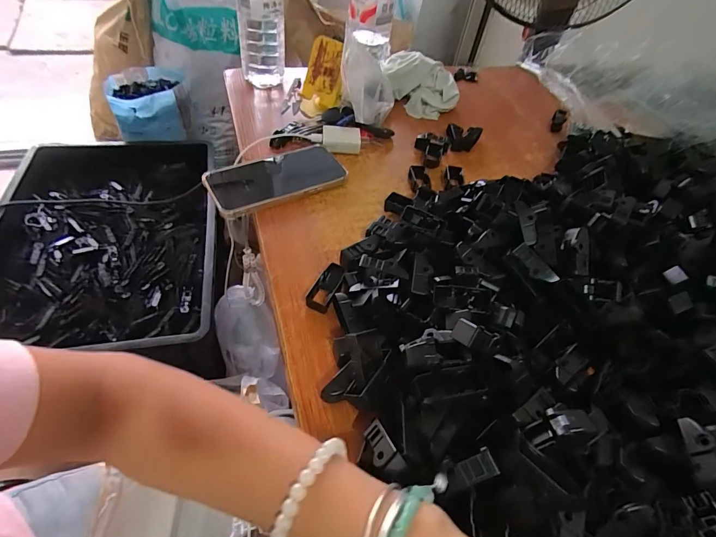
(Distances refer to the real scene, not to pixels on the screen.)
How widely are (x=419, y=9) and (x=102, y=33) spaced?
3.873 ft

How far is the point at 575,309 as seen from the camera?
0.36 metres

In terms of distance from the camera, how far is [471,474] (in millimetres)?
248

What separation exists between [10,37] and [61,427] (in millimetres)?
2687

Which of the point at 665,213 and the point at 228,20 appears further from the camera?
the point at 228,20

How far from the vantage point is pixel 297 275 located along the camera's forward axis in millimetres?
402

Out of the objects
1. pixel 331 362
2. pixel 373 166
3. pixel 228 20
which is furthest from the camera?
pixel 228 20

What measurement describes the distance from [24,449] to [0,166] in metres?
1.58

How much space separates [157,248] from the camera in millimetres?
832

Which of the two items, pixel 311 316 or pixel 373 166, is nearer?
pixel 311 316

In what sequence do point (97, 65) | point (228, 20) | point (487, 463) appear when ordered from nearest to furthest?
point (487, 463) → point (228, 20) → point (97, 65)

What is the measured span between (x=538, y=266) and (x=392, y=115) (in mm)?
379

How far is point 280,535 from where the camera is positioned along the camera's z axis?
0.18 meters

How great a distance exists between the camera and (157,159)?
997mm

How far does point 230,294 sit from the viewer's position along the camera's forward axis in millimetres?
798

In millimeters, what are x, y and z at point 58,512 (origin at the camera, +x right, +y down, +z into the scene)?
(-258, 211, 336)

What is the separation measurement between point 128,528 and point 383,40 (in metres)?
0.70

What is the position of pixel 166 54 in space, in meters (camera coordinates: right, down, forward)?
(-0.543, -0.608, 1.107)

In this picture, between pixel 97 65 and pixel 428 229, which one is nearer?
pixel 428 229

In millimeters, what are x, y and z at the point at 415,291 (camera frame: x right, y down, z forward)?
(52, 21, 355)

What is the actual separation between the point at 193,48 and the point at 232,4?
0.557 feet

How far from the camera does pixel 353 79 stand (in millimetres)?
581

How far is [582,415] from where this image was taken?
26.0 cm
